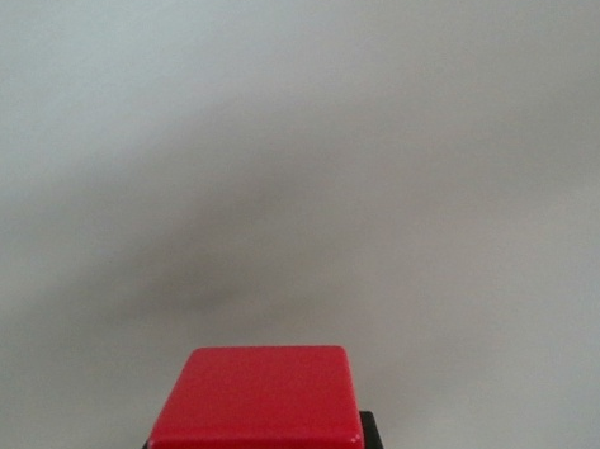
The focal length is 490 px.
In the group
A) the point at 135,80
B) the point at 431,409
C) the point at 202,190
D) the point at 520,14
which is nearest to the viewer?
the point at 135,80

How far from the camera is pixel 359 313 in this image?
0.351 meters

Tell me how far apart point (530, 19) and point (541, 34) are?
0.013 meters

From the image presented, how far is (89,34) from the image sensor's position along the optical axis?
0.265 meters

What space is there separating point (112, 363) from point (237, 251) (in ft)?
0.358

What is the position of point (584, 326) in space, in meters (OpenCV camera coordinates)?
(0.242, 0.087, 0.413)

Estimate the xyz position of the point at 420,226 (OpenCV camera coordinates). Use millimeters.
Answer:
(85, 2, 346)

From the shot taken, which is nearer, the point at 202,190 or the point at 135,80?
the point at 135,80

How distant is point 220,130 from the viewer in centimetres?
29.5

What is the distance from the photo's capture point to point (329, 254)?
0.333m

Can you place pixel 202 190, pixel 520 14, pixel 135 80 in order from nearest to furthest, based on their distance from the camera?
pixel 135 80 < pixel 202 190 < pixel 520 14

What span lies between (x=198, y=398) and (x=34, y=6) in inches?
9.11

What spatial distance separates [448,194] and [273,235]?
0.417 feet

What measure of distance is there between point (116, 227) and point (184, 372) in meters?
0.174

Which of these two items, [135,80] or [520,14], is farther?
[520,14]

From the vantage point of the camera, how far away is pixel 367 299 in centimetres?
35.0

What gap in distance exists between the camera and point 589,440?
1.484ft

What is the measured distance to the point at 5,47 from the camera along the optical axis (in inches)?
10.09

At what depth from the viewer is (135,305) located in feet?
1.010

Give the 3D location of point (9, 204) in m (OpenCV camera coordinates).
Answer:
(-0.163, -0.011, 0.275)

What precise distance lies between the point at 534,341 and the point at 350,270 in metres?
0.183

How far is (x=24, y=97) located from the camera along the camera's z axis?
0.866 ft

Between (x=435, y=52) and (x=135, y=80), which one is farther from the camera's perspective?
(x=435, y=52)
